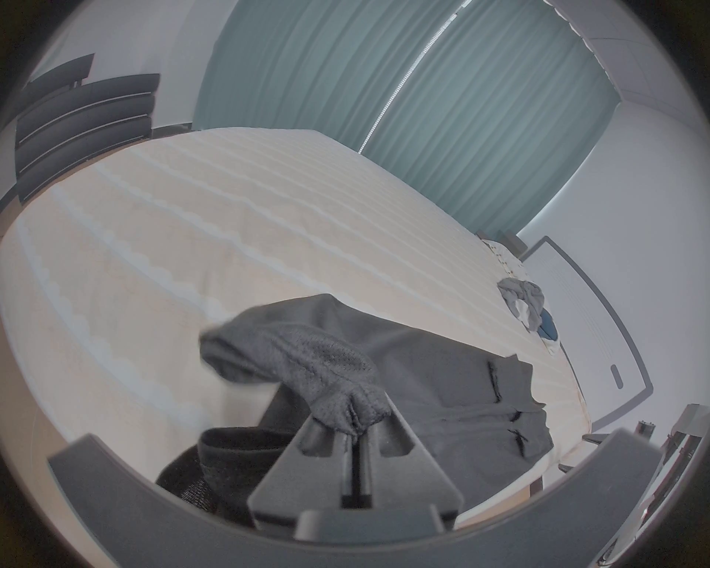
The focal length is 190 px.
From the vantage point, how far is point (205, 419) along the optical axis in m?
0.085

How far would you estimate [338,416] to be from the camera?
6.3cm

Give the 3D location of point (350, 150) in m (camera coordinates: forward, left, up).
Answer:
(1.052, 0.019, 0.834)

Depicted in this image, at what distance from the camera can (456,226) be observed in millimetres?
1054

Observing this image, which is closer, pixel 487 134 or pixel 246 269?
pixel 246 269

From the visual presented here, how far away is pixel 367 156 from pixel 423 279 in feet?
4.596

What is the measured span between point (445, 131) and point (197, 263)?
1687mm

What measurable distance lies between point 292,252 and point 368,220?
0.728 feet

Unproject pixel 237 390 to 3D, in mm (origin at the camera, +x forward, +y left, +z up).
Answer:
(105, 77, -70)

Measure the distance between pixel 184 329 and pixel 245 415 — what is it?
0.244 ft

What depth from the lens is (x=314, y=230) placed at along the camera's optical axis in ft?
0.889

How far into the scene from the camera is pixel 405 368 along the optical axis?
177 mm

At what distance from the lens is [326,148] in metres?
0.751

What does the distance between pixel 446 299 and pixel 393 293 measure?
0.466 ft

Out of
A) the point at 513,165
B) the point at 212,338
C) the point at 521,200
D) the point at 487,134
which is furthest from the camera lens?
the point at 521,200

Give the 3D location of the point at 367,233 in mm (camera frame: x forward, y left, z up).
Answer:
(348, -26, 93)

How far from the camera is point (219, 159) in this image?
0.894 feet

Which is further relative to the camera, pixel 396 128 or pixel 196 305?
pixel 396 128

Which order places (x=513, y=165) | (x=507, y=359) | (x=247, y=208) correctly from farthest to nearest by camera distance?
(x=513, y=165) > (x=507, y=359) > (x=247, y=208)

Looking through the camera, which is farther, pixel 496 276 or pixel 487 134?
pixel 487 134

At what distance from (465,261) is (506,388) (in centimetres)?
47.9

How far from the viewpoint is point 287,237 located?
232 mm

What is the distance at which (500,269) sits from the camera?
1.005 meters
